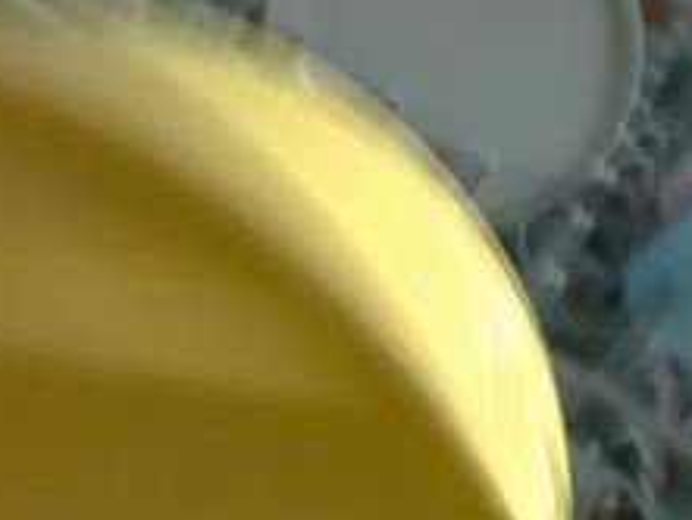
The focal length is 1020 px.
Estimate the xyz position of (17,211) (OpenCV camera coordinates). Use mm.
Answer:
(-37, -6, 131)

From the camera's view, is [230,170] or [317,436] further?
[317,436]

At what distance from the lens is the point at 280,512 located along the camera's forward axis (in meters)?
0.143

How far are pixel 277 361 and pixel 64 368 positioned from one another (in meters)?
0.029

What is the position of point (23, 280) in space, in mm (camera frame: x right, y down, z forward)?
(-39, 2, 138)

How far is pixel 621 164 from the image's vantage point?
0.680 metres

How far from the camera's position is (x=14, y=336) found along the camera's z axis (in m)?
0.144

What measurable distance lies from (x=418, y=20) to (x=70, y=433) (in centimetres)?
40.3

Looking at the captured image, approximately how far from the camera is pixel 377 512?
135 millimetres

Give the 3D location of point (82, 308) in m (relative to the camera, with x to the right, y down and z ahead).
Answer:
(-0.032, 0.006, 0.140)

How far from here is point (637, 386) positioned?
527 millimetres

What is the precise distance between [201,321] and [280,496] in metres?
0.026

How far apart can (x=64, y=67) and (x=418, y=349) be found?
0.110 ft

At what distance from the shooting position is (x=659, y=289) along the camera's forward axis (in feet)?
1.665

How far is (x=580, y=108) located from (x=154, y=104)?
440 mm

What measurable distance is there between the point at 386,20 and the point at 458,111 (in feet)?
0.192

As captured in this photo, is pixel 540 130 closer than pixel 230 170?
No

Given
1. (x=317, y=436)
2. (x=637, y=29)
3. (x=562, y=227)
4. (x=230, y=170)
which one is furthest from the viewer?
(x=562, y=227)

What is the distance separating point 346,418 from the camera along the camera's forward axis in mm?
134

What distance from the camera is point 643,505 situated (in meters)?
0.398

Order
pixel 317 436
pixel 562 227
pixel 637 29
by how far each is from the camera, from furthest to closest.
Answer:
pixel 562 227, pixel 637 29, pixel 317 436

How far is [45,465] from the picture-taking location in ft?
0.492
